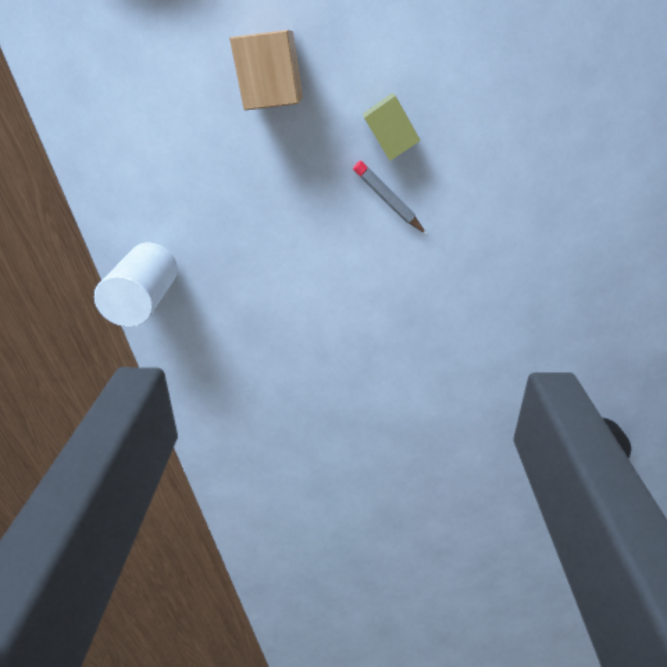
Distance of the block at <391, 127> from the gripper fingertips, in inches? 12.6 in.
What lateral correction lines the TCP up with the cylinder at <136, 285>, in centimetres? Left: 16.3 cm.
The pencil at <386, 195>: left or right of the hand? Right.
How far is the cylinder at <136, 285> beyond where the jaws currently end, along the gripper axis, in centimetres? 26.0 cm.
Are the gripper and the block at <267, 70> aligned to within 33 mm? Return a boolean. False
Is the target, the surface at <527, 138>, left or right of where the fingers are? Right.
